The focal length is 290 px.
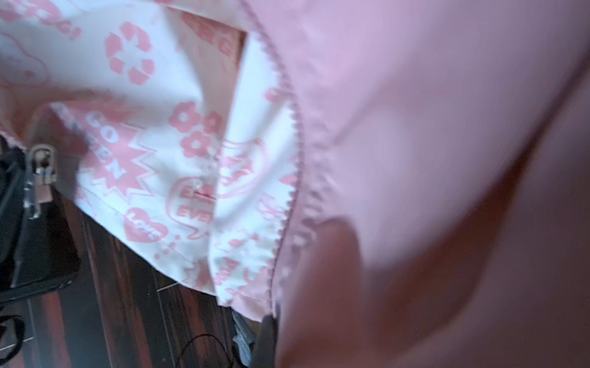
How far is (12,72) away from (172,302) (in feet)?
2.06

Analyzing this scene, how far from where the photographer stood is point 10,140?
0.434 ft

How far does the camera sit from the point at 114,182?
0.14 metres

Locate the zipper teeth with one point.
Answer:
[301,127]

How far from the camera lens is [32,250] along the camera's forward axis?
0.16m

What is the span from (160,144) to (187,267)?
0.231ft

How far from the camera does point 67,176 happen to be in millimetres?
144

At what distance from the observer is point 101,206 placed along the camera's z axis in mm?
148

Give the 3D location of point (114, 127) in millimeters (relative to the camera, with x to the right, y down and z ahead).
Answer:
(-85, -25, 129)

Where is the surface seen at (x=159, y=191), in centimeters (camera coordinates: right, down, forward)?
(-7.0, 0.3, 14.3)

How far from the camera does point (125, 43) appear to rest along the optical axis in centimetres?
11.7

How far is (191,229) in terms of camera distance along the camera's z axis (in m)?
0.15

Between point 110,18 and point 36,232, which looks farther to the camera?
point 36,232

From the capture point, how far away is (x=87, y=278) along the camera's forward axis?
23.12 inches

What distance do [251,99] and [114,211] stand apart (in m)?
0.11

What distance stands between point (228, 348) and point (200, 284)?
1.980 ft

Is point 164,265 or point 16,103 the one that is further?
point 164,265

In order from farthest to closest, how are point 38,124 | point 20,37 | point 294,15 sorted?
1. point 38,124
2. point 20,37
3. point 294,15
